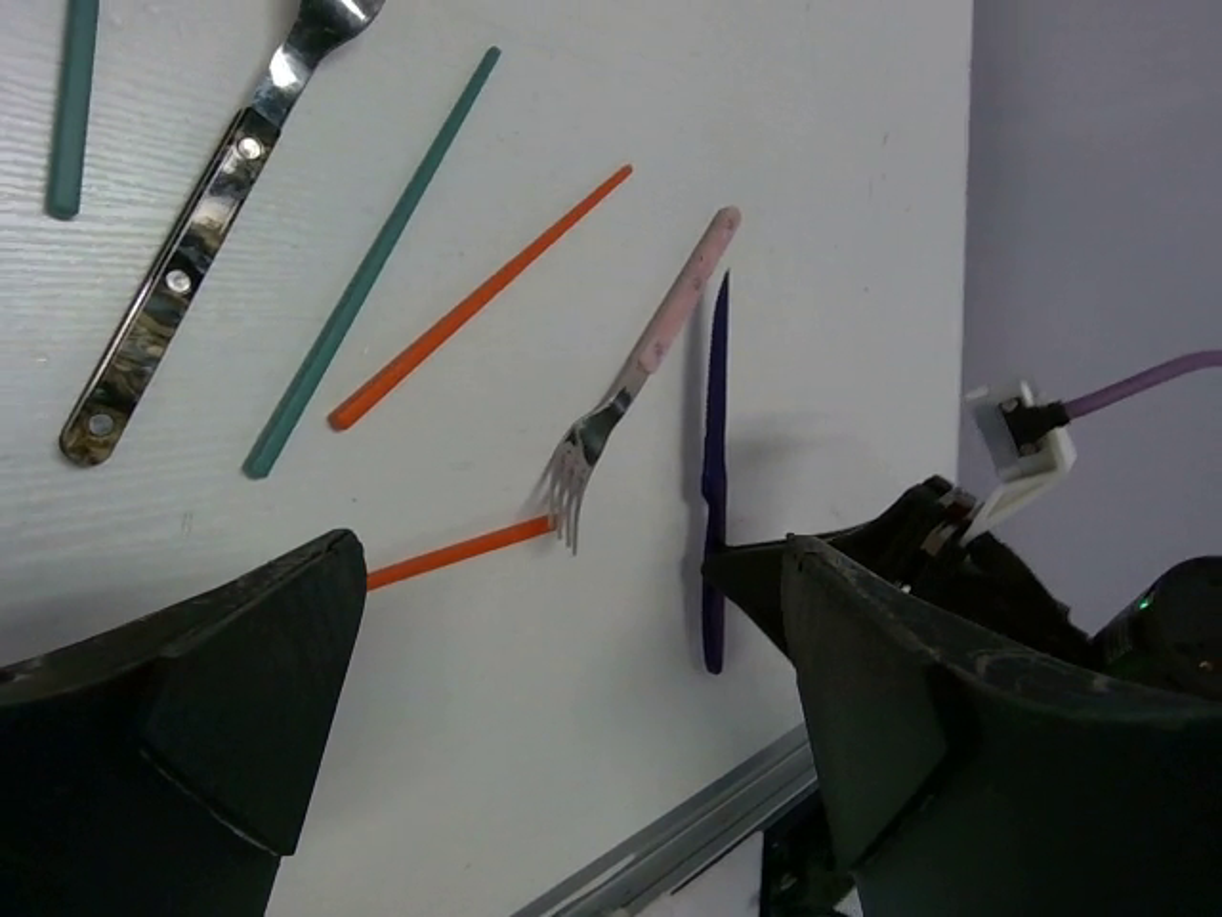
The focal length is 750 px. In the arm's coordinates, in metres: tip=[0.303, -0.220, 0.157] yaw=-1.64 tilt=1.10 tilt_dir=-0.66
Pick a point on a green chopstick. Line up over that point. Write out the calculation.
Green chopstick: pixel (256, 467)
Going straight down, the gripper lands at: (261, 501)
Gap right in the picture ≈ -0.003 m
Gap up in the picture ≈ 0.011 m
Picture right, in the arm's axes = (cos(yaw), sin(yaw)) = (cos(-1.64), sin(-1.64)) = (-0.069, -0.998)
Picture up, in the arm's axes = (-sin(yaw), cos(yaw)) = (0.998, -0.069)
Move = gap right * picture right + gap up * picture up = -0.003 * (-0.069, -0.998) + 0.011 * (0.998, -0.069) = (0.011, 0.002) m
Target = tip + move = (0.303, -0.220) + (0.011, 0.002) = (0.314, -0.218) m
Distance to move = sqrt(0.011^2 + 0.002^2) = 0.011 m
Lined up before the move (within 0.02 m)? 0.011 < 0.02, so yes
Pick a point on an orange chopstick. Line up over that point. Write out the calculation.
Orange chopstick: pixel (396, 371)
Going straight down, the gripper lands at: (261, 501)
Gap right in the picture ≈ 0.047 m
Gap up in the picture ≈ 0.044 m
Picture right, in the arm's axes = (cos(yaw), sin(yaw)) = (cos(-1.64), sin(-1.64)) = (-0.069, -0.998)
Picture up, in the arm's axes = (-sin(yaw), cos(yaw)) = (0.998, -0.069)
Move = gap right * picture right + gap up * picture up = 0.047 * (-0.069, -0.998) + 0.044 * (0.998, -0.069) = (0.041, -0.050) m
Target = tip + move = (0.303, -0.220) + (0.041, -0.050) = (0.344, -0.270) m
Distance to move = sqrt(0.041^2 + (-0.050)^2) = 0.065 m
Lined up before the move (within 0.02 m)? 0.065 >= 0.02, so no
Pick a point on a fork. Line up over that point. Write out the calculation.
Fork: pixel (579, 449)
Going straight down, the gripper lands at: (261, 501)
Gap right in the picture ≈ 0.141 m
Gap up in the picture ≈ 0.014 m
Picture right, in the arm's axes = (cos(yaw), sin(yaw)) = (cos(-1.64), sin(-1.64)) = (-0.069, -0.998)
Picture up, in the arm's axes = (-sin(yaw), cos(yaw)) = (0.998, -0.069)
Move = gap right * picture right + gap up * picture up = 0.141 * (-0.069, -0.998) + 0.014 * (0.998, -0.069) = (0.004, -0.142) m
Target = tip + move = (0.303, -0.220) + (0.004, -0.142) = (0.307, -0.362) m
Distance to move = sqrt(0.004^2 + (-0.142)^2) = 0.142 m
Lined up before the move (within 0.02 m)? 0.142 >= 0.02, so no
